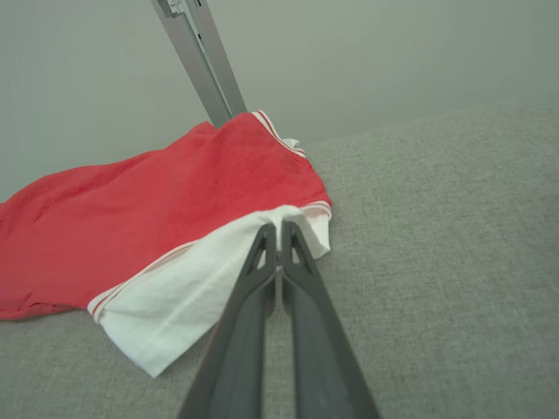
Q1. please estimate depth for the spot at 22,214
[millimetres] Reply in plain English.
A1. From where the picture was taken, the spot at 22,214 is about 278 millimeters away.

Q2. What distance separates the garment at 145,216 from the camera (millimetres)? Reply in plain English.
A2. The distance from the camera to the garment at 145,216 comes out to 242 millimeters.

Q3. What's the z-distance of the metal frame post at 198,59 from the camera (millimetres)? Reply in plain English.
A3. The image puts the metal frame post at 198,59 at a depth of 473 millimeters.

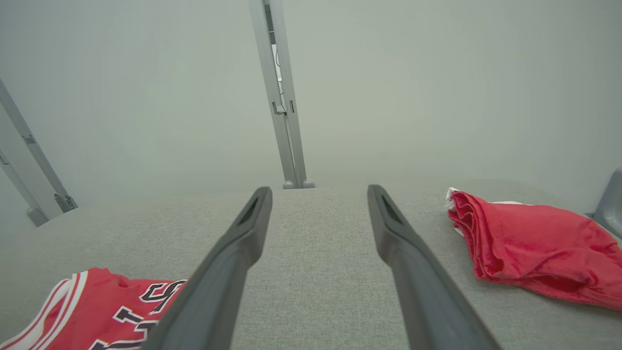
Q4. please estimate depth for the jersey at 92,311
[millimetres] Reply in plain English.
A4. From where the picture was taken, the jersey at 92,311 is about 228 millimeters away.

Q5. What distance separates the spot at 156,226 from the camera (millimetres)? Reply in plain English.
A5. The distance from the camera to the spot at 156,226 comes out to 417 millimeters.

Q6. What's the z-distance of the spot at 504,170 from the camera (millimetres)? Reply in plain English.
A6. The image puts the spot at 504,170 at a depth of 692 millimeters.

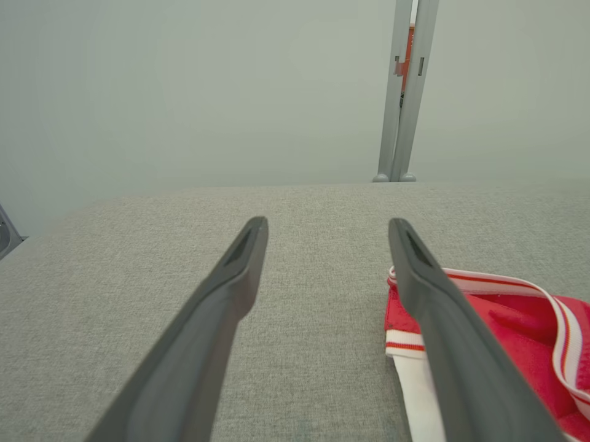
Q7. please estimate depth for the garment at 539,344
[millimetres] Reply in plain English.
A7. From where the picture was taken, the garment at 539,344 is about 173 millimeters away.

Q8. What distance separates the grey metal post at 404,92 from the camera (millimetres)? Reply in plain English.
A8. The distance from the camera to the grey metal post at 404,92 comes out to 610 millimeters.

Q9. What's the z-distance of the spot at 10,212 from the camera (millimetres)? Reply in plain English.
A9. The image puts the spot at 10,212 at a depth of 810 millimeters.

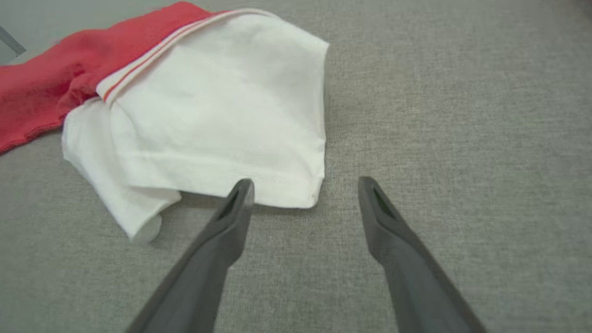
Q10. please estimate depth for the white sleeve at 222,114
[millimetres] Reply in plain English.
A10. From where the picture was taken, the white sleeve at 222,114 is about 131 millimeters away.

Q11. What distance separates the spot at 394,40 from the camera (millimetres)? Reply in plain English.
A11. The distance from the camera to the spot at 394,40 comes out to 185 millimeters.

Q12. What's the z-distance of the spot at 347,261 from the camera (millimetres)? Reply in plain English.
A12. The image puts the spot at 347,261 at a depth of 119 millimeters.

